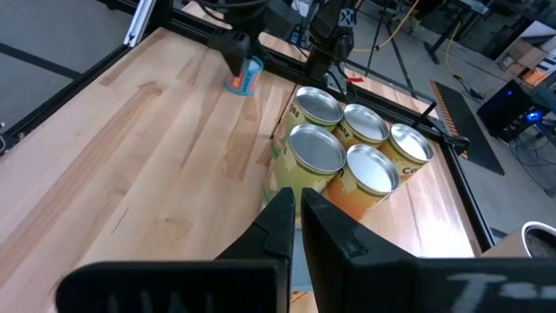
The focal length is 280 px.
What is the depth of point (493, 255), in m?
0.379
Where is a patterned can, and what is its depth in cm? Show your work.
Location: (361, 129)
Edge pixels: (341, 121), (383, 141)
Span in pixels = sqrt((383 - 341)^2 + (141 - 121)^2) = 47 px
Actual span ≈ 5.9 cm
Depth = focal length * actual span / span in pixels = 280 * 5.9 / 47 = 35.1 cm
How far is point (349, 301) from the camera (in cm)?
5.7
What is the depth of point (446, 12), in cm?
385.5
